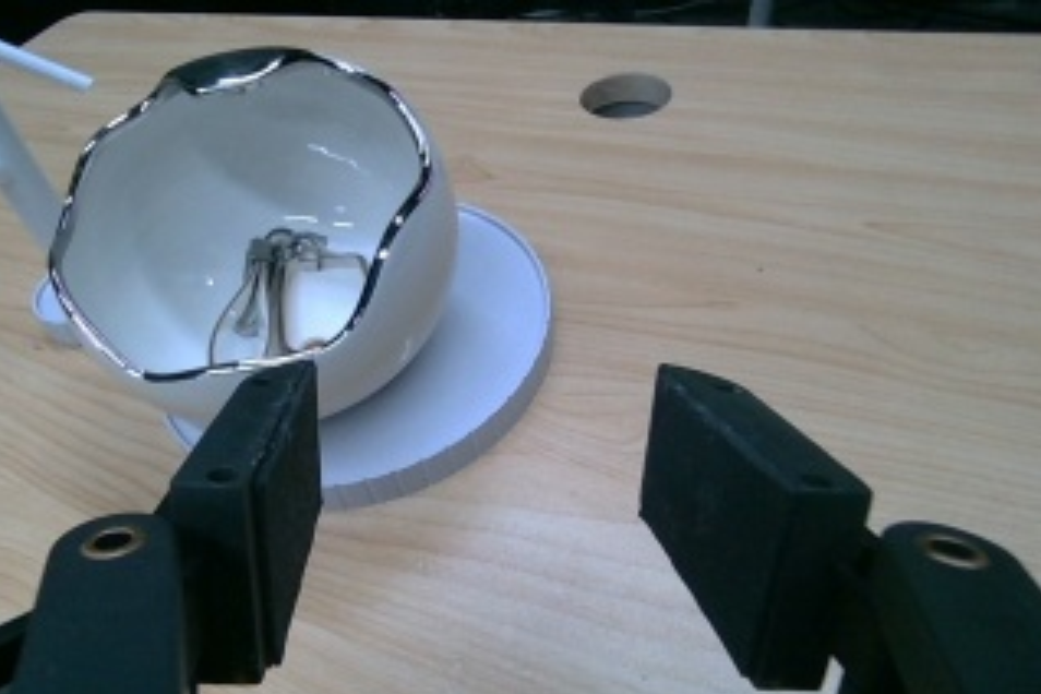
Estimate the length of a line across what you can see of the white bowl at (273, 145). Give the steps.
Actual size ≈ 13.6 cm
Opposite edges: (57, 235), (456, 235)
Apparent size = 456 − 57 = 399 px
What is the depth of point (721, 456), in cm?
8.4
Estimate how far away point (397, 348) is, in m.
0.23
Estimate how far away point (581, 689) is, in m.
0.20
